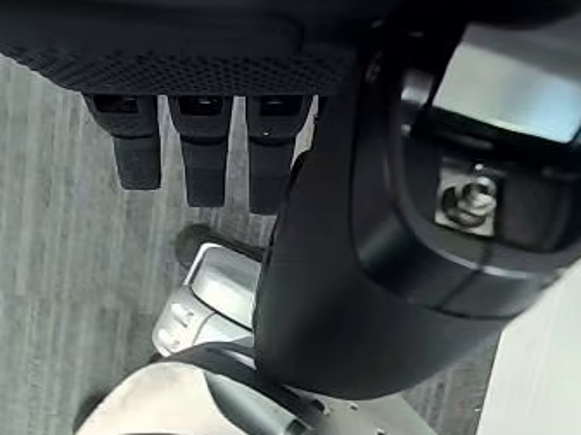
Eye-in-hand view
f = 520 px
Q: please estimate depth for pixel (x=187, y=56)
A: 3.0 inches
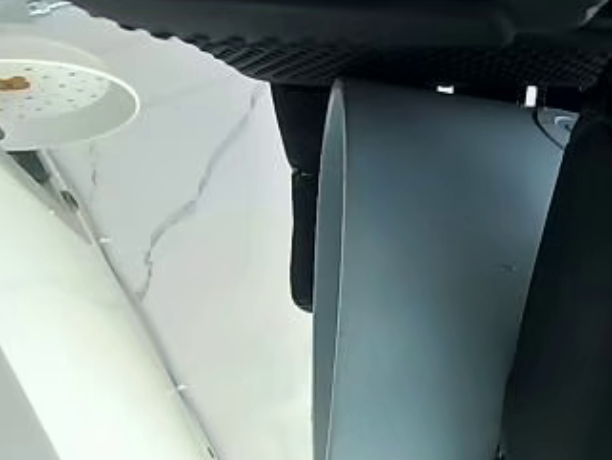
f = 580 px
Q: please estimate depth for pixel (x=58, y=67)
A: 19.1 inches
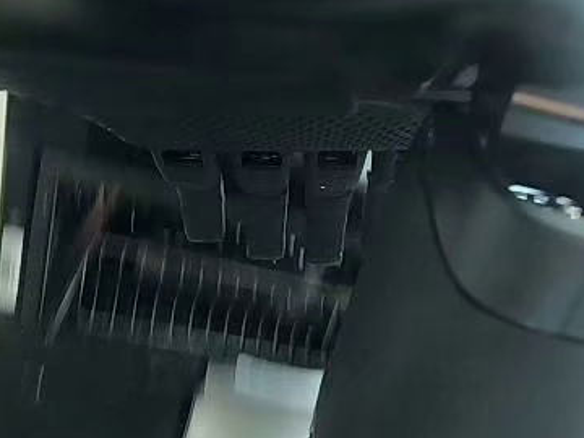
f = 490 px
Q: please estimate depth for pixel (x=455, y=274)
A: 2.6 inches
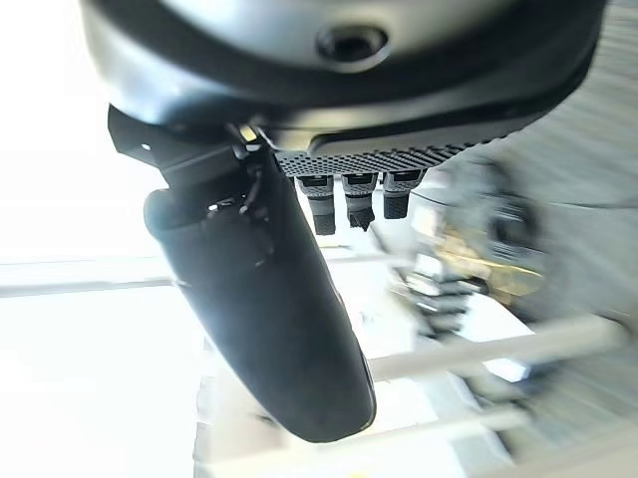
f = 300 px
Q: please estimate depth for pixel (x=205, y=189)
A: 2.3 inches
